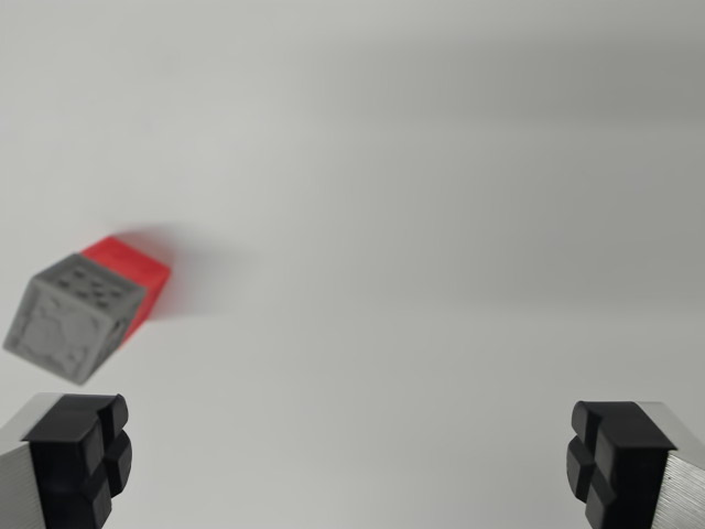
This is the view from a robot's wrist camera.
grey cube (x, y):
(75,317)
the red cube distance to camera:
42.1 cm
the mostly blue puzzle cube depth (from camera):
mostly blue puzzle cube not found
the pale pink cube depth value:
pale pink cube not found
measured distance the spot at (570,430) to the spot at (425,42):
33.6 cm
